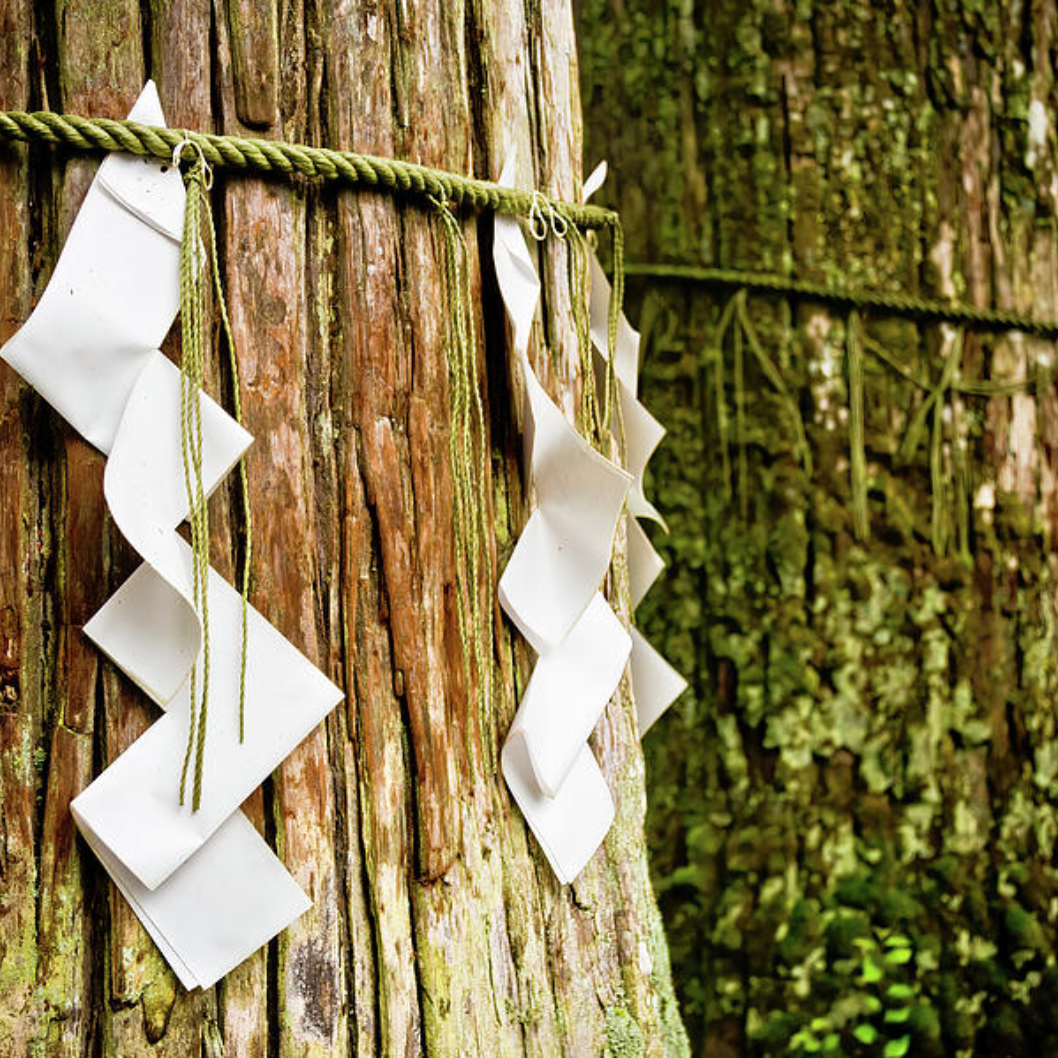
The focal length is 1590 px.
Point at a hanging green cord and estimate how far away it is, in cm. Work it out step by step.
Pixel: (195, 460)
Edge pixels: (189, 168), (195, 809)
Size in the image = √((195 − 189)² + (809 − 168)²) = 641 px
True size ≈ 33.4 cm
Distance = focal length × true size ÷ size in the image = 1590 × 33.4 ÷ 641 = 82.8 cm
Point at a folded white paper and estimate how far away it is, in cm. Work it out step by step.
Pixel: (158, 613)
Edge pixels: (151, 83), (221, 974)
Size in the image = √((221 − 151)² + (974 − 83)²) = 894 px
True size ≈ 46.0 cm
Distance = focal length × true size ÷ size in the image = 1590 × 46.0 ÷ 894 = 81.8 cm
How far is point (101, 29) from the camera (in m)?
0.842
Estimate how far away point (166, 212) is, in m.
0.838
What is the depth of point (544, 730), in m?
0.936
